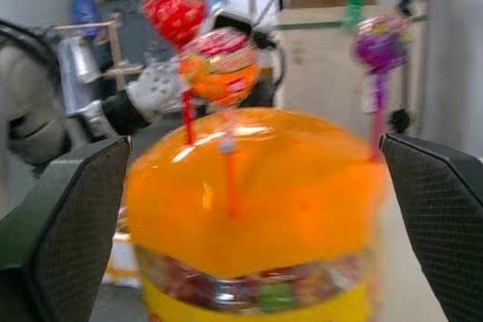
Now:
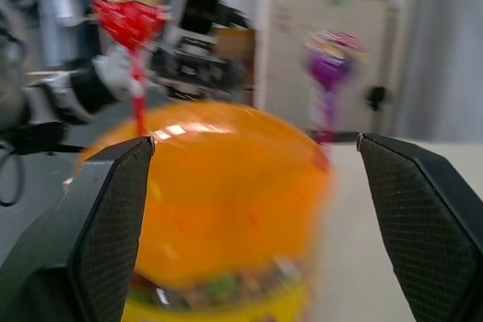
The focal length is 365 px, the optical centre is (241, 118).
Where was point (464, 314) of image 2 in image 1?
on the gripper
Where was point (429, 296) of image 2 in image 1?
on the gripper
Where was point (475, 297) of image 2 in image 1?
on the gripper
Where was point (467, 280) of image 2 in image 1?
on the gripper
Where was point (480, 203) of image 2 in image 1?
on the gripper
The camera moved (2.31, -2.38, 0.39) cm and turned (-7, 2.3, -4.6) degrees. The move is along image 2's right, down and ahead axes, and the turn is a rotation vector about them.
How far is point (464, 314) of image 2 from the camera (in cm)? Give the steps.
Same point in image 1: it moves with the camera, so can't triangulate
Depth by eye ≈ 6.1 cm
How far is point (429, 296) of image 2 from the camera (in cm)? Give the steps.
Same point in image 1: it moves with the camera, so can't triangulate
Depth by eye ≈ 6.8 cm
